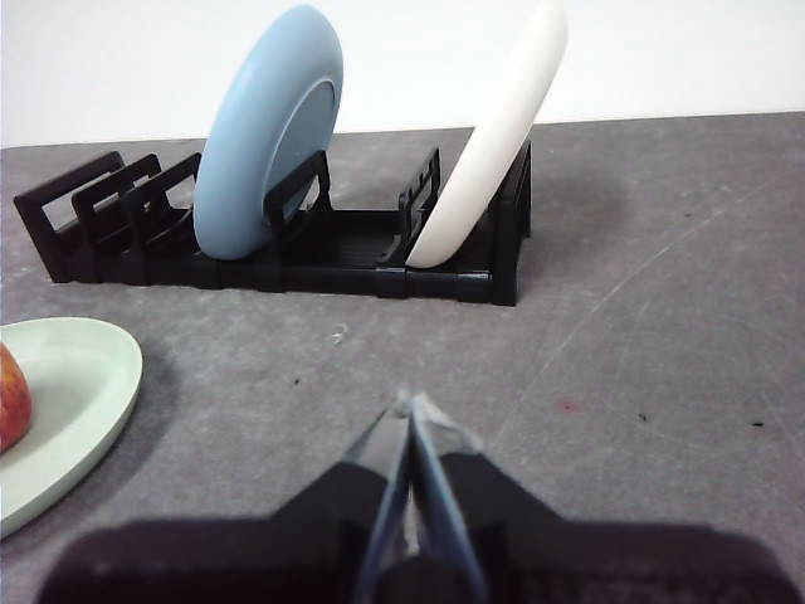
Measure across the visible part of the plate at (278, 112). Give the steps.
Actual size ~ 17.9 cm
Edges: (204, 252), (329, 24)
Size in pixels = sqrt((329 - 204)**2 + (252 - 24)**2) = 260 px
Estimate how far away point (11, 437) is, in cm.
30.7
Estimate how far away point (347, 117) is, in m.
0.79
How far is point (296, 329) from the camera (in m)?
0.39
